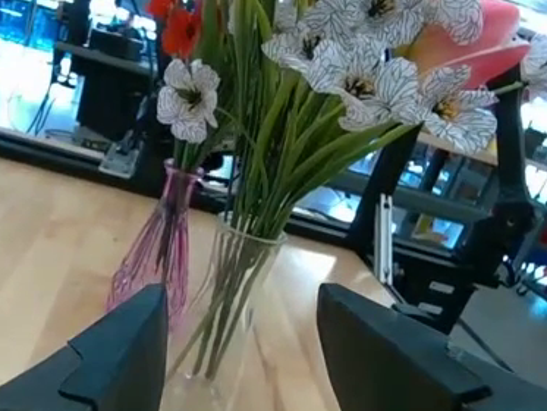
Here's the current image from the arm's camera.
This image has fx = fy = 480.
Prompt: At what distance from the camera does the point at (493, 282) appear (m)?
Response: About 0.93m.

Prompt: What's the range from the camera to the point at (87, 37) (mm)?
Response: About 1280mm.

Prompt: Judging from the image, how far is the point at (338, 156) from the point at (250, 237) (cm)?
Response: About 7cm.

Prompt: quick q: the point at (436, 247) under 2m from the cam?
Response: Yes.

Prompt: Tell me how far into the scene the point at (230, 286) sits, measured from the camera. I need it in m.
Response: About 0.29m.

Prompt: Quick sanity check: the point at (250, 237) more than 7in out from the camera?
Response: Yes.

